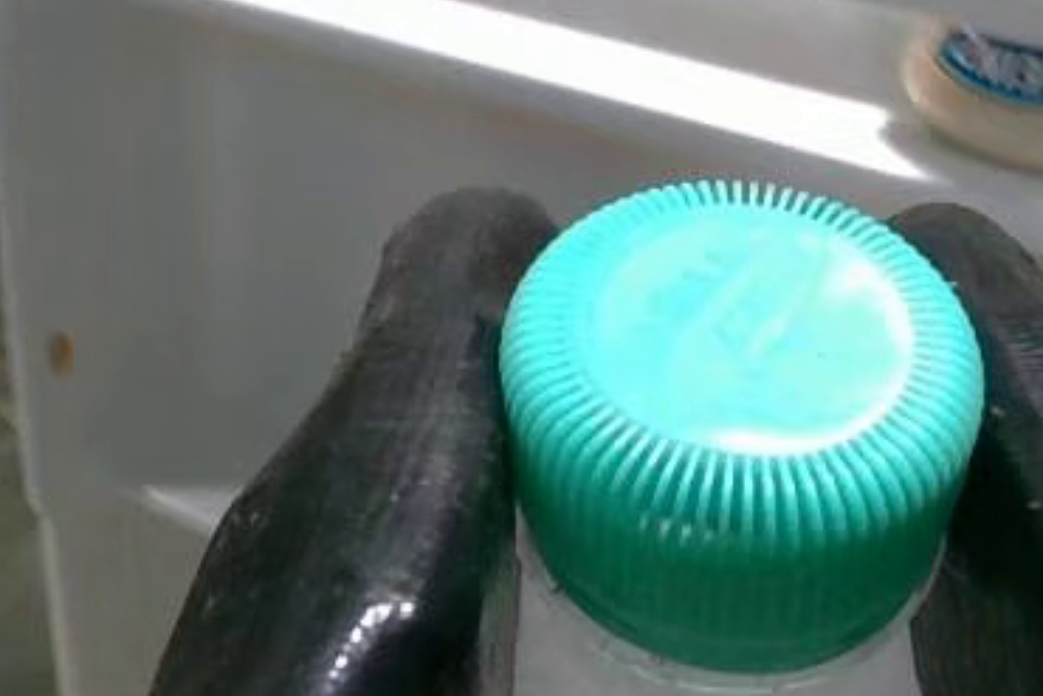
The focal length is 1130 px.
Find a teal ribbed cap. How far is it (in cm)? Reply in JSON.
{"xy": [742, 376], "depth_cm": 6.8}
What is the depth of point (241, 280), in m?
0.441
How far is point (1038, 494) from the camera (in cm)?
6.3
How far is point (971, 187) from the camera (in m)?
0.241
